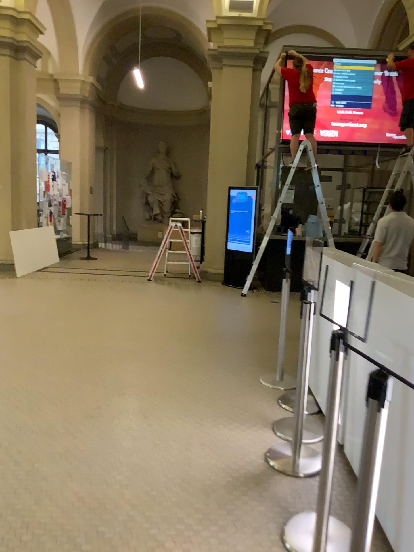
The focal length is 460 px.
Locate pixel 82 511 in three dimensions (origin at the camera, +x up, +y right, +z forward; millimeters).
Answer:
(-1136, -605, 2199)

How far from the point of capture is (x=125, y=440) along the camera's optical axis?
285cm

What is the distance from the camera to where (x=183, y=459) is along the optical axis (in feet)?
8.76

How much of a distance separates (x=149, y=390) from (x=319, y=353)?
1352 millimetres

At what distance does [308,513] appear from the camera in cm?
214

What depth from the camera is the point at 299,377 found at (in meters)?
3.56

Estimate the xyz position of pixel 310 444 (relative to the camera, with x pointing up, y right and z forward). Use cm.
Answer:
(-109, 66, 293)

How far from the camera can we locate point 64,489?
2.35 m

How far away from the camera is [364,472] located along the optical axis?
151 centimetres

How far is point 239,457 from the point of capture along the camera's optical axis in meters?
2.73

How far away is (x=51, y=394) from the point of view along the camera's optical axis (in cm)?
345

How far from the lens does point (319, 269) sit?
3160mm

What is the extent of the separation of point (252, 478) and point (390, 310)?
1235 millimetres

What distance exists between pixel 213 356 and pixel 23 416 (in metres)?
1.90

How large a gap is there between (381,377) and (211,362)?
2.93 meters

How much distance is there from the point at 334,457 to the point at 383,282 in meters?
1.28

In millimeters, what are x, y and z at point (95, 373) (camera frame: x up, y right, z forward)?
(-839, -961, 3896)

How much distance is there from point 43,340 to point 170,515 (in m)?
2.92
